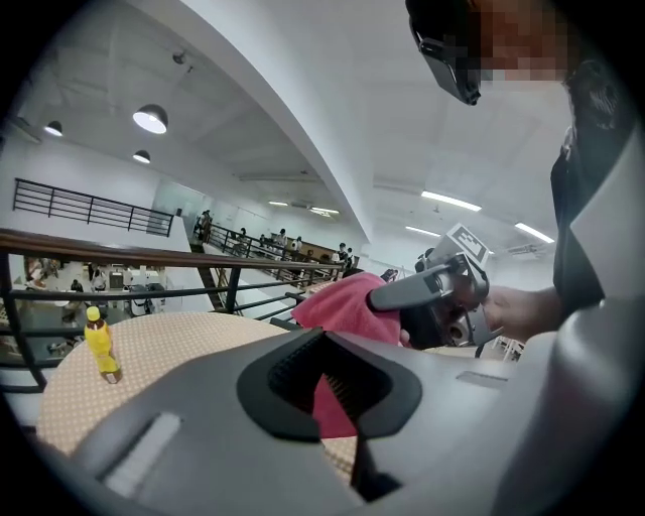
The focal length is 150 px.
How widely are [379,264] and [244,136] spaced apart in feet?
23.299

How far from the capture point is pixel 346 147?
7.286ft

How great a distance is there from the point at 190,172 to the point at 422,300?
7.591m

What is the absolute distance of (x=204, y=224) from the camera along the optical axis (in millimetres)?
6280

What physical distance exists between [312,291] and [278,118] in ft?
5.929

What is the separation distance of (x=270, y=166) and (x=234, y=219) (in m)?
3.184

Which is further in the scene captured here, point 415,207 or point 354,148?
point 415,207

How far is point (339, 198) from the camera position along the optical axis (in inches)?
109.16

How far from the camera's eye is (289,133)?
127.3 cm

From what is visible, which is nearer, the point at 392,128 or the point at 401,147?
the point at 392,128

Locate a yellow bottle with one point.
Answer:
[101,344]

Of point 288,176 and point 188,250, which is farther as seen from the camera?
point 288,176

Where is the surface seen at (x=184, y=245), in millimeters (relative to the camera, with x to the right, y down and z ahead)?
(-4359, -334, 3872)

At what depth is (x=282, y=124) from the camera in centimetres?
115.1

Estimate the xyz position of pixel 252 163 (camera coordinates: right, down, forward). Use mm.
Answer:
(-2675, -3557, 5040)

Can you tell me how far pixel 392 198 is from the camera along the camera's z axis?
501.4 centimetres

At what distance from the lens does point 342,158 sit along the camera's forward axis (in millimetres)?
2150

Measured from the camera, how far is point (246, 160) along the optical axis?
191.74 inches
